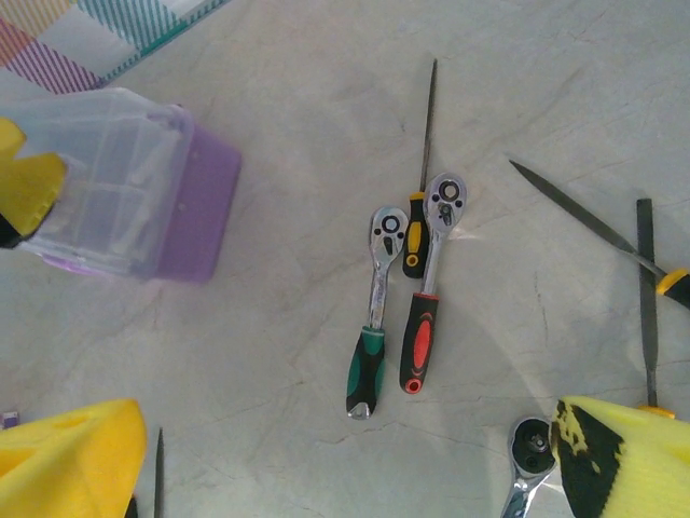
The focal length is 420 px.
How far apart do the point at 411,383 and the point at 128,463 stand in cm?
21.5

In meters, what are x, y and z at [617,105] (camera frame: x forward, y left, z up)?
(0.259, -0.171, 0.096)

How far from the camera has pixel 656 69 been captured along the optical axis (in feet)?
0.827

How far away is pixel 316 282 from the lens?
347 millimetres

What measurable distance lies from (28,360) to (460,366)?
0.568 meters

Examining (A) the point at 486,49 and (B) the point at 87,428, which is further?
(A) the point at 486,49

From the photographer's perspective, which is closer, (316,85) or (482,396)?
(482,396)

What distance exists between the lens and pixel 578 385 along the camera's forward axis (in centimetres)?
24.3

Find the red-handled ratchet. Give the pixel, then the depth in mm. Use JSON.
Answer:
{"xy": [418, 337], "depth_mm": 278}

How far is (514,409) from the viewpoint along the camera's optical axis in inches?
10.12

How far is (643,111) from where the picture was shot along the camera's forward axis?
0.825 ft

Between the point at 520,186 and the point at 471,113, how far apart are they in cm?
6.7

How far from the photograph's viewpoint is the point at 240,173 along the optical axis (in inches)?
16.36

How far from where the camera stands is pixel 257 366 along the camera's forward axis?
0.362 m

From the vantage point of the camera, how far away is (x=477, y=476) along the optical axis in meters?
0.261

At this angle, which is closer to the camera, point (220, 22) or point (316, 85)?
point (316, 85)

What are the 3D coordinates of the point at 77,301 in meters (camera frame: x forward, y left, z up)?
(0.523, 0.327, -0.051)

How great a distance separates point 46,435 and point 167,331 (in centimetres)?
37.9
